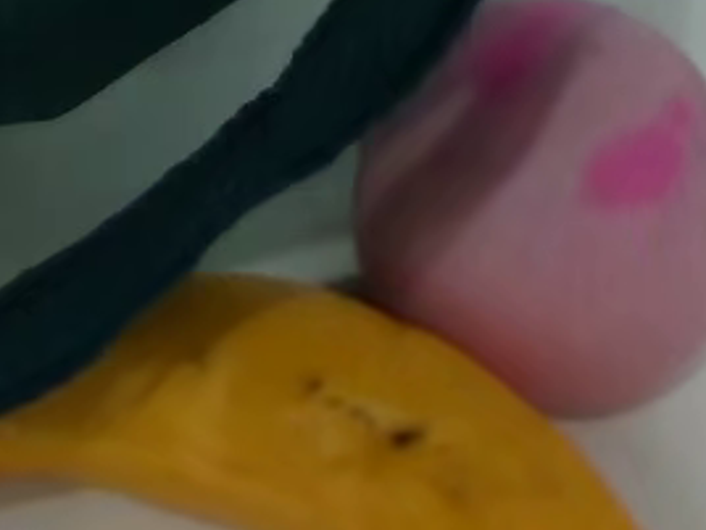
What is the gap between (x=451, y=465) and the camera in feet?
0.70

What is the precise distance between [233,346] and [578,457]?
0.164 feet

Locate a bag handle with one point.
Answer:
[433, 35]

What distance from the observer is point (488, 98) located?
239 millimetres

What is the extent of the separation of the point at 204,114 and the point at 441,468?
0.09 m

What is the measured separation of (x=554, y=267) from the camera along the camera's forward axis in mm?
232

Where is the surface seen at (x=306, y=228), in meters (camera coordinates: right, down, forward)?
(-0.008, -0.006, 0.268)

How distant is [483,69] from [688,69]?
0.03m

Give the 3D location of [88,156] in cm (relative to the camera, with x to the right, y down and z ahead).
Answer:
(-4.5, -1.8, 26.7)

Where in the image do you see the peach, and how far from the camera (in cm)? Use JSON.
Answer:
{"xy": [562, 217], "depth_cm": 23.2}

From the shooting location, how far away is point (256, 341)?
22.1 cm

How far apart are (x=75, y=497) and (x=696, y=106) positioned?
0.354 feet

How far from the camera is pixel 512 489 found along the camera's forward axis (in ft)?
0.70

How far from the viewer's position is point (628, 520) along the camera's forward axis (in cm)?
21.6

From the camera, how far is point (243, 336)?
0.726ft

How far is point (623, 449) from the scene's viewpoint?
25.6cm
